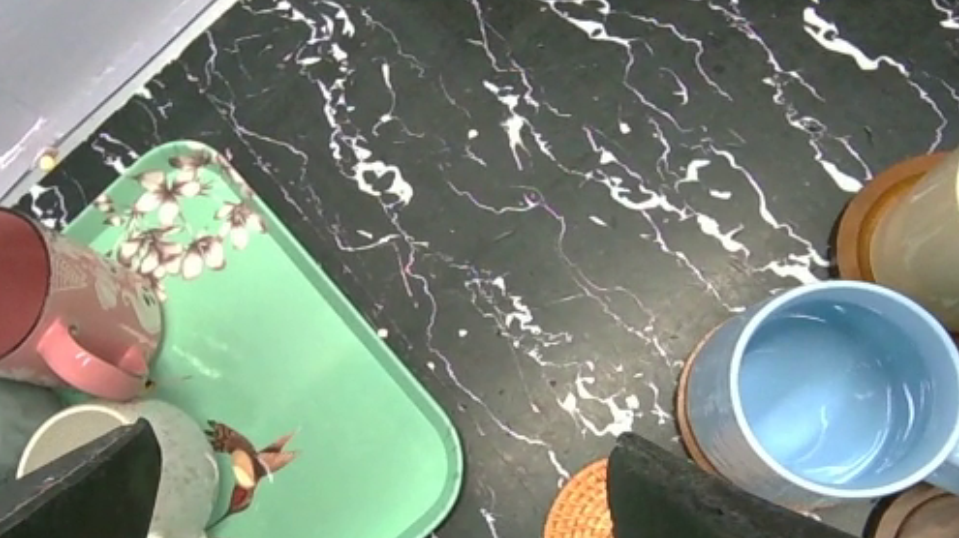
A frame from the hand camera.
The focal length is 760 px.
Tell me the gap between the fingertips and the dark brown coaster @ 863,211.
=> 36.9 cm
